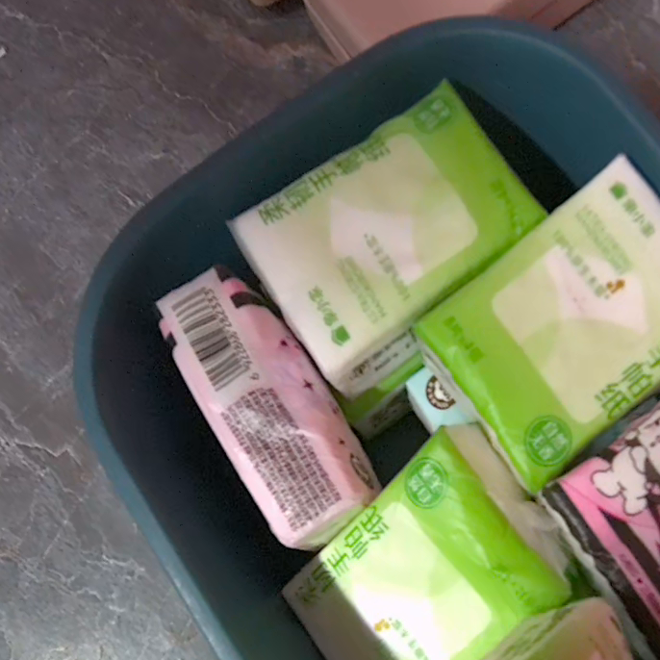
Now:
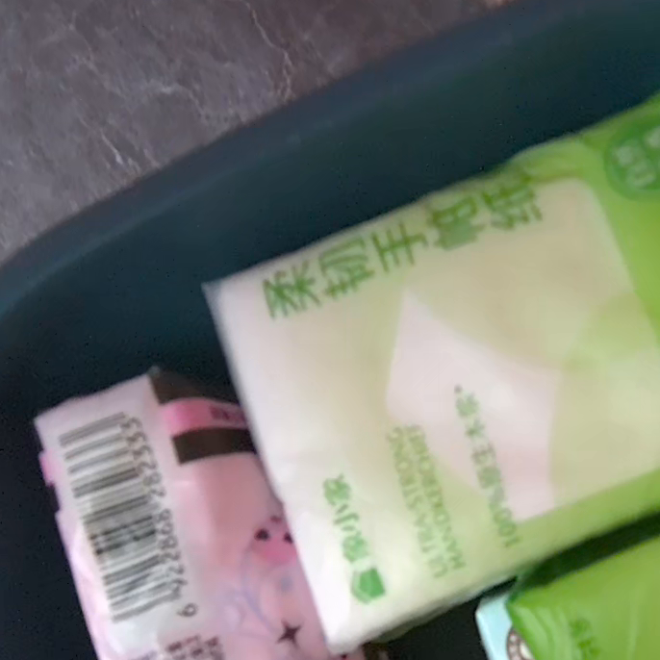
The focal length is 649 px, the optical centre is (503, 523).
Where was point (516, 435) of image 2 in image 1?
[397, 248]
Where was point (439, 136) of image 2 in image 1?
[336, 121]
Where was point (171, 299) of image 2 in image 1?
[214, 225]
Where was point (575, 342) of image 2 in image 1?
[420, 198]
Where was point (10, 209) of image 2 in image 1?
[61, 253]
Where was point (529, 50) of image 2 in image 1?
[372, 73]
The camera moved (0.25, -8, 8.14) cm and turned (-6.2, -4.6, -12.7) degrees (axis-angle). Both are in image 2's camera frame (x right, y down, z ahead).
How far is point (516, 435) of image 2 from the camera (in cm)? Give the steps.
In image 1: (397, 248)
Lens distortion: small, but non-square pixels can throw off triangulation
Estimated depth: about 8.5 cm
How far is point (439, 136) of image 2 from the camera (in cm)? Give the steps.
In image 1: (336, 121)
Lens distortion: small, but non-square pixels can throw off triangulation
Estimated depth: about 8.8 cm
